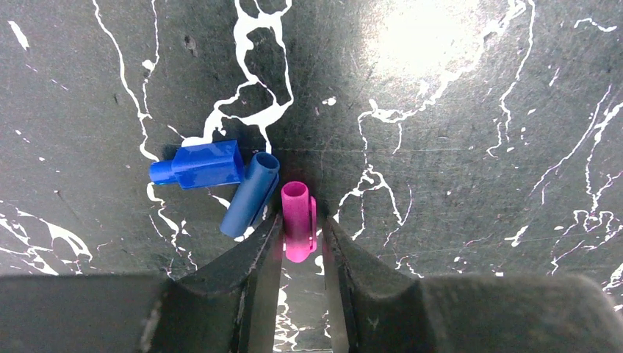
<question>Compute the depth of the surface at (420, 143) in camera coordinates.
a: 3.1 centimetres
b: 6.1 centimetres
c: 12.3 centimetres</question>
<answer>c</answer>
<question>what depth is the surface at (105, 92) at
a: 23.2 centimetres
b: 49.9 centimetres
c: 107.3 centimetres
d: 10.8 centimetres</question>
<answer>d</answer>
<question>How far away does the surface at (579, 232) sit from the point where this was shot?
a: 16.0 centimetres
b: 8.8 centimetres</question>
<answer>a</answer>
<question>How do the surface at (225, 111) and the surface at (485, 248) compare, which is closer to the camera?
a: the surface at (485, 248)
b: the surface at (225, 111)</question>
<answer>b</answer>
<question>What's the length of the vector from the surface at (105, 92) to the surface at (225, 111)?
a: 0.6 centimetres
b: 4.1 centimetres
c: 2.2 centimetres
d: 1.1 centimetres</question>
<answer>b</answer>
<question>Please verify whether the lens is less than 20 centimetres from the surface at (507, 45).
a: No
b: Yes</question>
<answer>b</answer>
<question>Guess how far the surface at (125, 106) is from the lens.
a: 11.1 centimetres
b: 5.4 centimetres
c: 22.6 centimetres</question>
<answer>a</answer>
